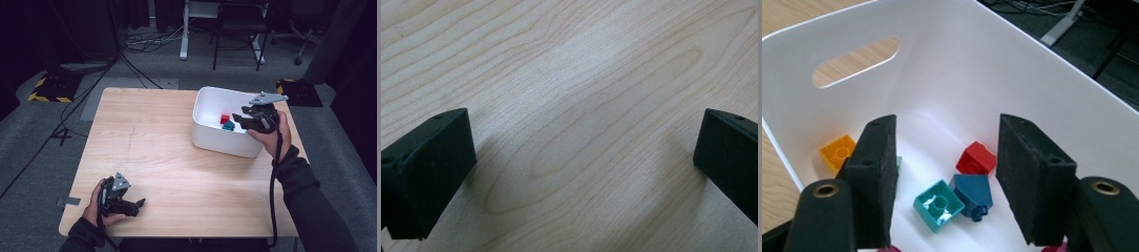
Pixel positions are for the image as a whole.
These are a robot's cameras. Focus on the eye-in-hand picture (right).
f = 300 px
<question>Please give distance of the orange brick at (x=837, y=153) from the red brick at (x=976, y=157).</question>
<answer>5.0in</answer>
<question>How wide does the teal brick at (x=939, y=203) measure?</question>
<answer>1.4in</answer>
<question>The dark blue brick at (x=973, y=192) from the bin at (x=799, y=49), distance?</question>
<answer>6.9in</answer>
